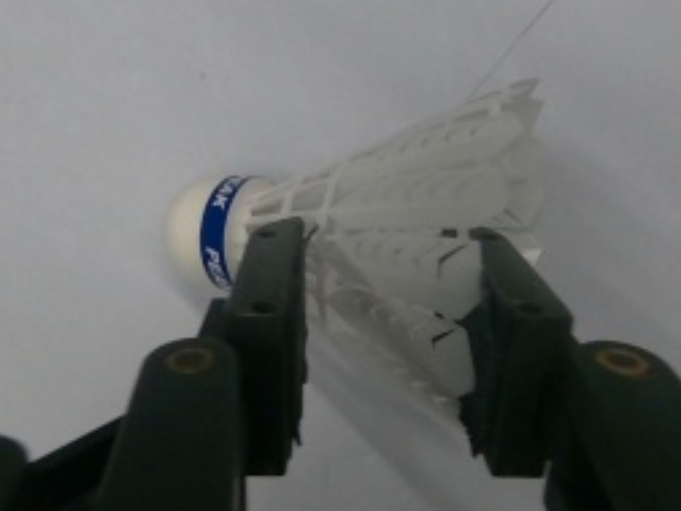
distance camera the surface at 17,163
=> 0.158 m
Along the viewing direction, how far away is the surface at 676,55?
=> 0.137 m
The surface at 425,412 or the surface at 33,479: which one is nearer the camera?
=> the surface at 33,479
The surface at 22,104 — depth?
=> 0.161 m
